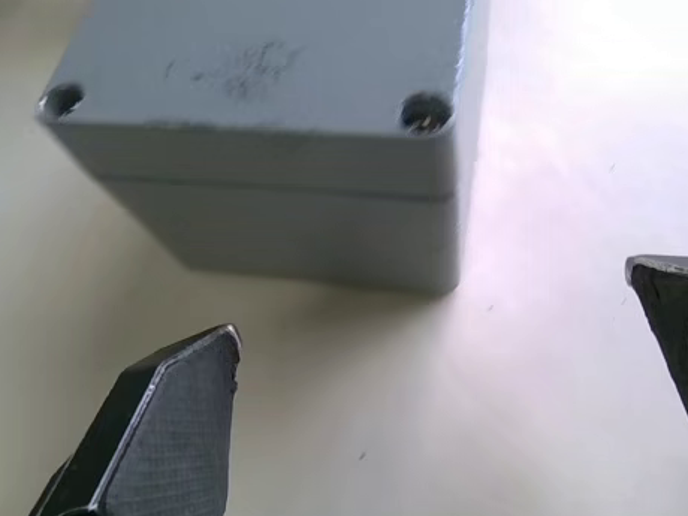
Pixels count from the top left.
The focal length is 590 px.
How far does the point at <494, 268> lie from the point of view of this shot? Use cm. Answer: 14.1 centimeters
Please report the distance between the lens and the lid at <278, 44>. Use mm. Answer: 104 millimeters
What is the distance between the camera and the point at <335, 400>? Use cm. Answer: 13.2 centimeters
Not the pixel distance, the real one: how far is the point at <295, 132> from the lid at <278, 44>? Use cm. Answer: 2.0 centimeters
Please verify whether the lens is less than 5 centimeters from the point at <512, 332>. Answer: No
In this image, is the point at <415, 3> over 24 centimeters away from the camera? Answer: No
